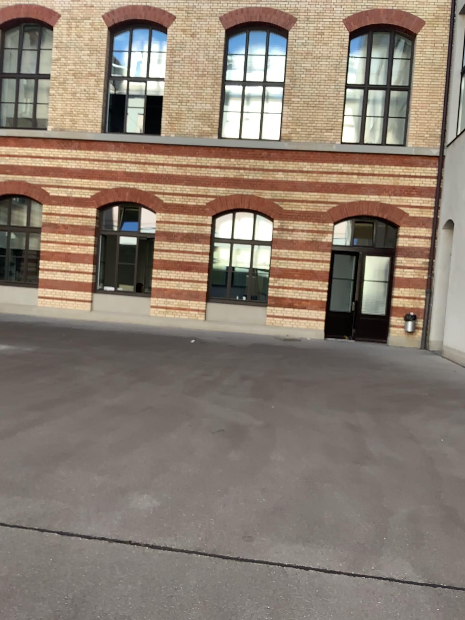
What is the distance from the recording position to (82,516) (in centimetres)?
280

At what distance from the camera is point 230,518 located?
293cm

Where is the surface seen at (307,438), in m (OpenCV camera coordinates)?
(0.66, 1.16, 4.64)

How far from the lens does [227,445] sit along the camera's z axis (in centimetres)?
428

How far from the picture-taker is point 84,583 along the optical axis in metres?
2.20

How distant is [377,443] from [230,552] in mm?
2489

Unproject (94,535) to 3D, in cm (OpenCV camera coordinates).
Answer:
(-69, 113, 259)

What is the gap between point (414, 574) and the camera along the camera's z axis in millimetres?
2477

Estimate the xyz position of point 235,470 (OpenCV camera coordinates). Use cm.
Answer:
(1, 116, 373)

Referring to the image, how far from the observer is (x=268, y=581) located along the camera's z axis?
2.34 metres

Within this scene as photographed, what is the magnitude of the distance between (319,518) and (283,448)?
1.32m

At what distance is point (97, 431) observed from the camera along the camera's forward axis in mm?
4449

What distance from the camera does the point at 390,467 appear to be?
13.3ft

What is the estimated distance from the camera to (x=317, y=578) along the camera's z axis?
7.81 ft
